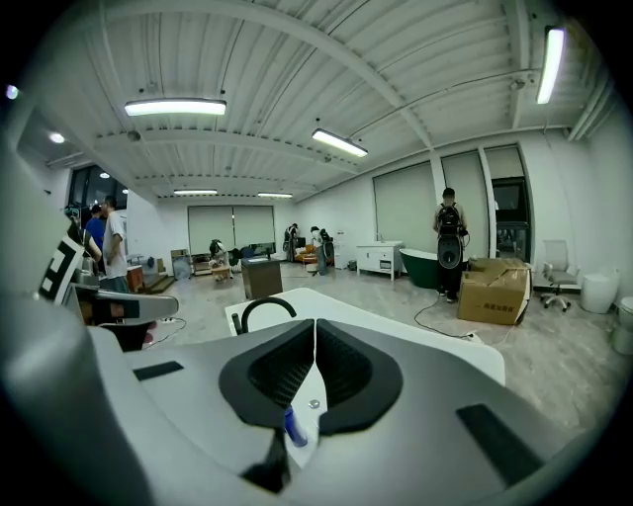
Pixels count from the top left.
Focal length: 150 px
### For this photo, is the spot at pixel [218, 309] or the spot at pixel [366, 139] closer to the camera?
the spot at pixel [218, 309]

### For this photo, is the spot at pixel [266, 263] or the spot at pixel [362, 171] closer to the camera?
the spot at pixel [266, 263]

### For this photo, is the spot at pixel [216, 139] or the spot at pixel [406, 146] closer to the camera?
the spot at pixel [216, 139]

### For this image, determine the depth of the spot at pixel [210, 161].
2.57 metres

